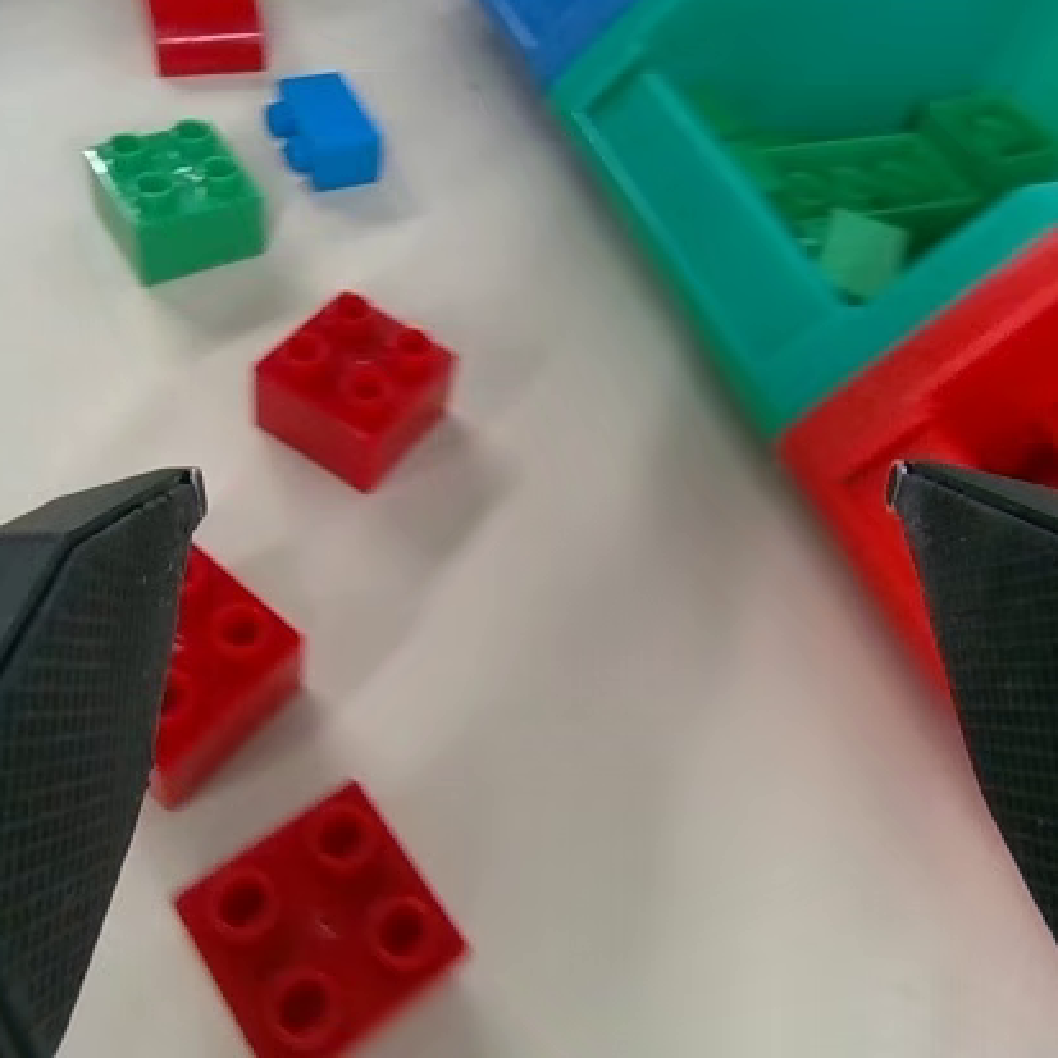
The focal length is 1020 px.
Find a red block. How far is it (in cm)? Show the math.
Location: (324, 931)
Edge pixels: (224, 997), (417, 871)
Apparent size = sqrt((417 - 224)^2 + (997 - 871)^2) = 230 px
Physical size ≈ 3.0 cm
Depth = focal length * physical size / apparent size = 1020 * 3.0 / 230 = 13.3 cm
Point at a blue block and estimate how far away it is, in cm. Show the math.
Location: (329, 137)
Edge pixels: (286, 155), (364, 110)
Apparent size = sqrt((364 - 286)^2 + (155 - 110)^2) = 90 px
Physical size ≈ 2.4 cm
Depth = focal length * physical size / apparent size = 1020 * 2.4 / 90 = 27.2 cm
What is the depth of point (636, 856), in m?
0.172
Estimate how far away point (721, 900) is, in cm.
16.9
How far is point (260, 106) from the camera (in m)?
0.293
